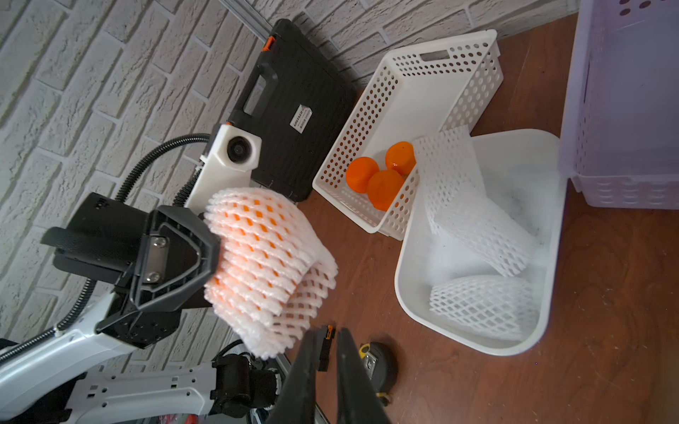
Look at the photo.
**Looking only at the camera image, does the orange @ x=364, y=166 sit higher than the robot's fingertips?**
Yes.

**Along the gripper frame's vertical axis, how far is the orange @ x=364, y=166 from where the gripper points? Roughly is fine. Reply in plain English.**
The up/down move of the end effector in its own frame that lines it up with the orange @ x=364, y=166 is 60 millimetres down.

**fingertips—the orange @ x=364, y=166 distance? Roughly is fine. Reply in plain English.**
Distance from the fingertips to the orange @ x=364, y=166: 422 millimetres.

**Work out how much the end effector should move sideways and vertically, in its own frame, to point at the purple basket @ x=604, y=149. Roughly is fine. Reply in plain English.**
The gripper should go 309 millimetres right and 24 millimetres up.

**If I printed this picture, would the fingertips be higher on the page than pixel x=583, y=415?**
Yes.

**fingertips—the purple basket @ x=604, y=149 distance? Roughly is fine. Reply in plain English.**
Distance from the fingertips to the purple basket: 372 millimetres.

